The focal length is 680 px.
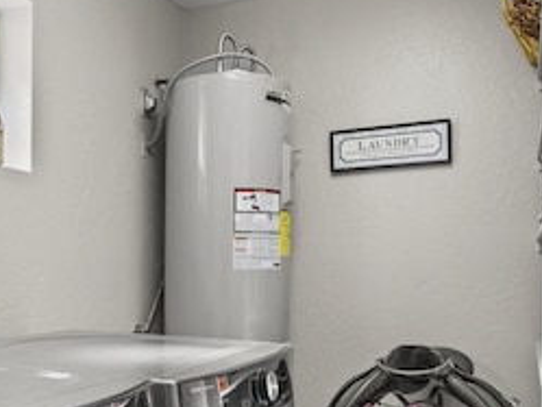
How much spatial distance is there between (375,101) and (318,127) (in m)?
0.26

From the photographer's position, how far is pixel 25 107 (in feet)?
7.12

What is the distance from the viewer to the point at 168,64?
10.5ft

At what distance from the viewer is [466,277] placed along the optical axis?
2.89 metres

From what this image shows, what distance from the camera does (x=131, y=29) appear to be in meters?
2.87

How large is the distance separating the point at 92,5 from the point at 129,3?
30 centimetres

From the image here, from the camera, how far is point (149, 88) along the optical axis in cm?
295

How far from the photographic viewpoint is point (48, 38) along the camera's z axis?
7.59ft

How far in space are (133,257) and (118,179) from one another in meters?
0.33

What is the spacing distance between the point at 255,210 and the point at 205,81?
0.54 m

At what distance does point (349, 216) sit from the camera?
3.06 m

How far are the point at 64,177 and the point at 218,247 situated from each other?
0.68m

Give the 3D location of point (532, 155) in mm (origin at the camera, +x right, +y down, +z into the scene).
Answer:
(966, -167, 2871)

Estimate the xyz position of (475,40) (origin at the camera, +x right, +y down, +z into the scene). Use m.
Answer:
(0.77, -0.63, 2.96)

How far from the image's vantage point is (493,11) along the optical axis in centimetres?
296

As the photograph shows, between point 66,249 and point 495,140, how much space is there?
5.63 ft

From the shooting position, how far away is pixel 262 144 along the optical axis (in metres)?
2.77

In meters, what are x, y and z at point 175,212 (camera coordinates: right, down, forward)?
(-0.40, 0.04, 2.75)
